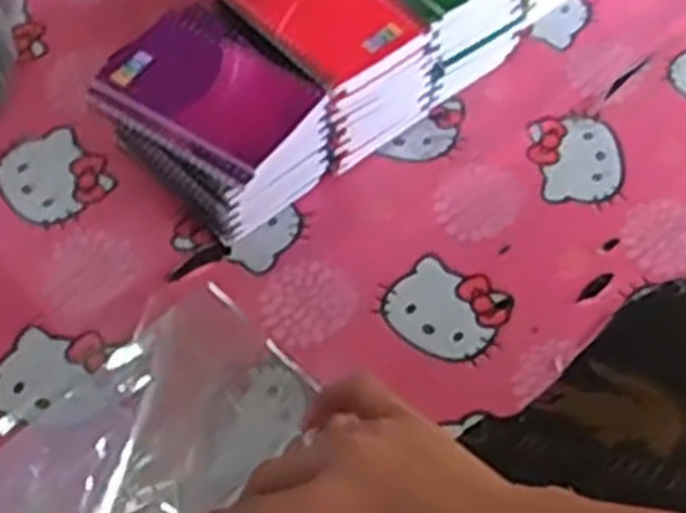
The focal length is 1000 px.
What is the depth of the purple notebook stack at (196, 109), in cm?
68.1
